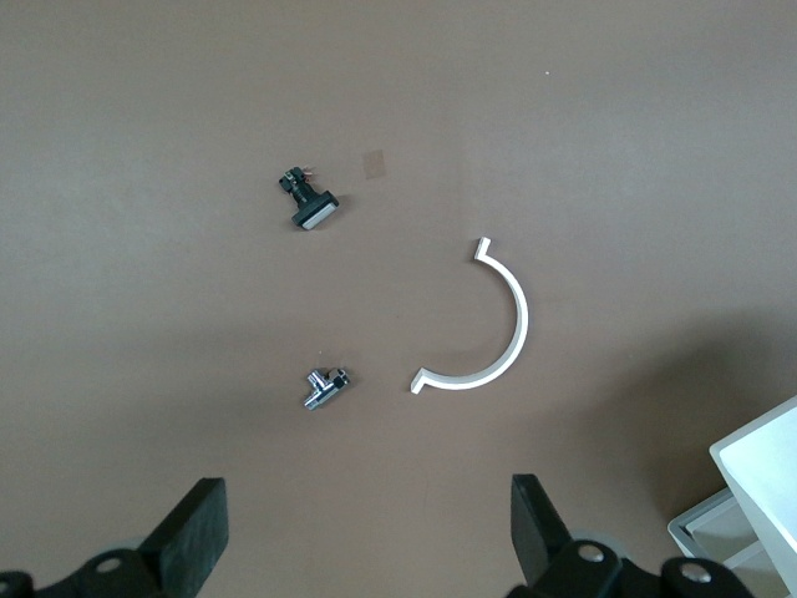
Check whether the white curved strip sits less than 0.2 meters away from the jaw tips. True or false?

false

